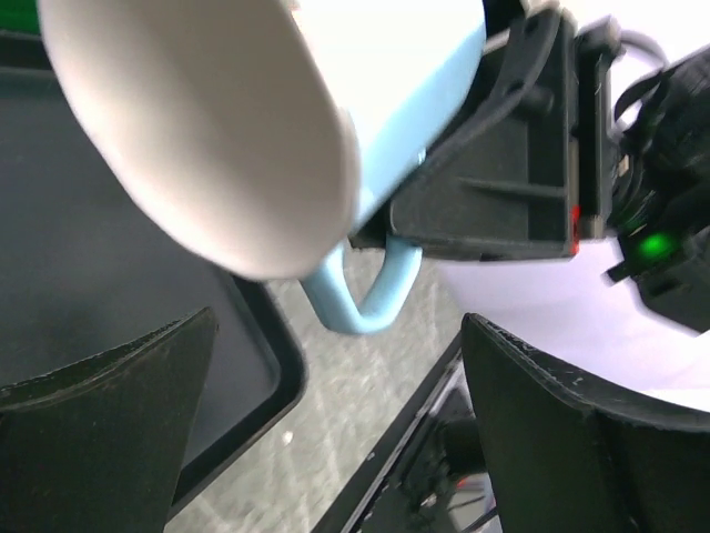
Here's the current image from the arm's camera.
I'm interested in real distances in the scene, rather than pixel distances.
Distance between the point at x=117, y=354 and the point at x=513, y=136 please
Roughly is fine. Tell me briefly. Answer: roughly 16 cm
Distance between the point at x=533, y=89 and the point at x=47, y=414 please
Roughly is fine. Tell me briefly. Answer: roughly 18 cm
Distance between the point at x=166, y=317 and the point at x=39, y=339 please
Roughly is fine. Tell me briefly. Answer: roughly 8 cm
how far away is the point at x=39, y=339 from the camera in this shot
Roughly is fine. Tell me briefly. Answer: That's 26 cm.
From where this photo was taken, how far away is the point at x=513, y=136? Roughly is fine. Tell me briefly. Answer: The point at x=513, y=136 sits about 17 cm away.
Estimate the camera's range to the point at x=117, y=354. Roughly is fine. Tell me briefly. Answer: 10 cm or so.
